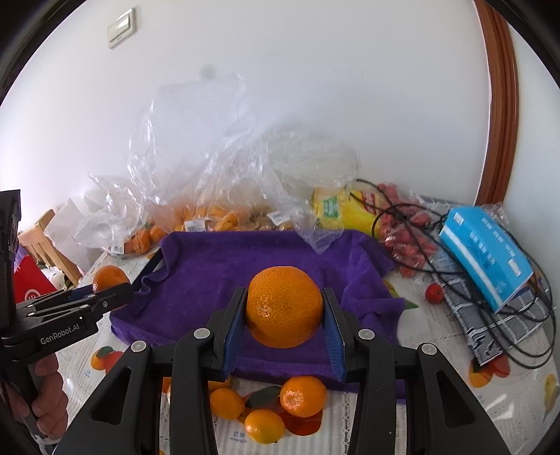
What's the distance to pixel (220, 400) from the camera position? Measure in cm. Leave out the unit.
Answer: 14.7
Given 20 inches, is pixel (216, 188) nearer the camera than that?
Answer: yep
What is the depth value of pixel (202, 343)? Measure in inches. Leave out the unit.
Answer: 2.7
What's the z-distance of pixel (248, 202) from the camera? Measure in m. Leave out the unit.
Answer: 0.338
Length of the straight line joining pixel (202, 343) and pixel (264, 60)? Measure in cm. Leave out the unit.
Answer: 40.3
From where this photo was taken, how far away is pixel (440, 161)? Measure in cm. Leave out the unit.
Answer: 35.0
